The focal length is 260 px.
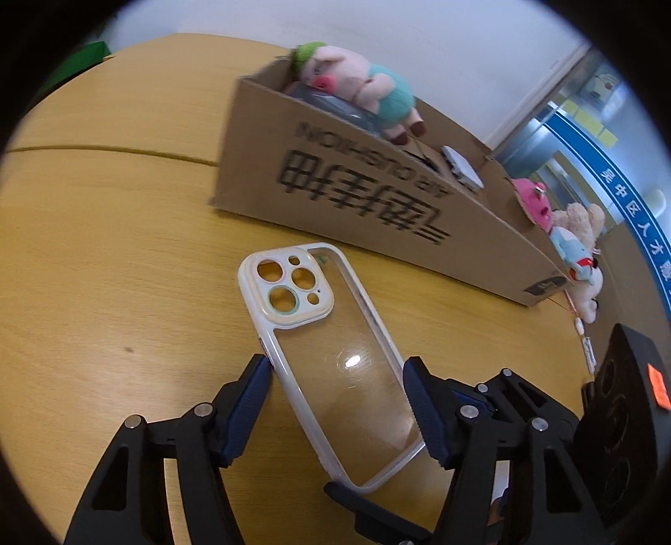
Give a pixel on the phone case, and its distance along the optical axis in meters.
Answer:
[336, 348], 0.150 meters

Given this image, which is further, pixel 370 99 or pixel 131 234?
pixel 370 99

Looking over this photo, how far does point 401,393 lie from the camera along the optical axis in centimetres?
15.4

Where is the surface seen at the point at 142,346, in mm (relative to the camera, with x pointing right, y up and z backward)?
(-97, -28, -100)

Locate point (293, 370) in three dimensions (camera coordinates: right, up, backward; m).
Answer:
(-0.023, -0.043, -0.131)

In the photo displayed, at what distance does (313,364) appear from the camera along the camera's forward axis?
0.138 metres

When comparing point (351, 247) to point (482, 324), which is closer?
point (351, 247)

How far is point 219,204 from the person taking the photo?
149 mm

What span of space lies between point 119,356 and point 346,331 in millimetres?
132

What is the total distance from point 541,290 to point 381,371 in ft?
0.862

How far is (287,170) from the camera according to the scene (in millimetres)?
130

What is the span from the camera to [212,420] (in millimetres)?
68

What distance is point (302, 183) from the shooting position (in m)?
0.139

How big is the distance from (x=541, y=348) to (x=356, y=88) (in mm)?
443

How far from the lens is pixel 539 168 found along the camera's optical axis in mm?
728

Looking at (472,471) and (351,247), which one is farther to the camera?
(351,247)

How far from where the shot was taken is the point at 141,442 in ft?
0.166

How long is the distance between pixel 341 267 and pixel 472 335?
14.4 cm
